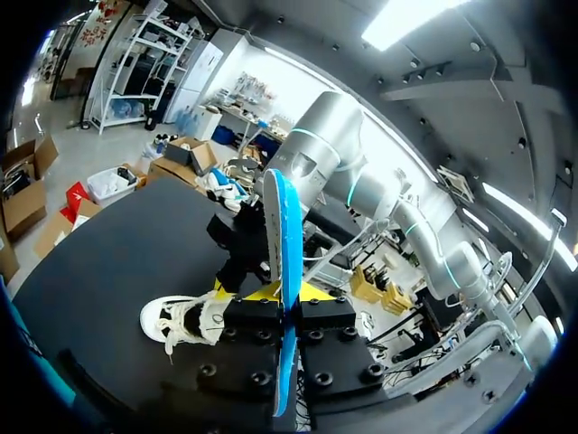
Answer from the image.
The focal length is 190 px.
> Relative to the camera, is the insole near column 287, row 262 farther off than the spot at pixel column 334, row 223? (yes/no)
No
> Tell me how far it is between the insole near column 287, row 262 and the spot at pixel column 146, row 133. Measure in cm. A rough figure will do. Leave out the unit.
350
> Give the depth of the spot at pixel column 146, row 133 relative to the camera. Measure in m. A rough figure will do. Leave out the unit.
2.29
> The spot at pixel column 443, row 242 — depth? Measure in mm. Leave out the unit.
4958
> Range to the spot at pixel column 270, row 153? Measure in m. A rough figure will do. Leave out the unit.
4.18
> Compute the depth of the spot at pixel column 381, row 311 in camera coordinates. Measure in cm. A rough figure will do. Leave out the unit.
215
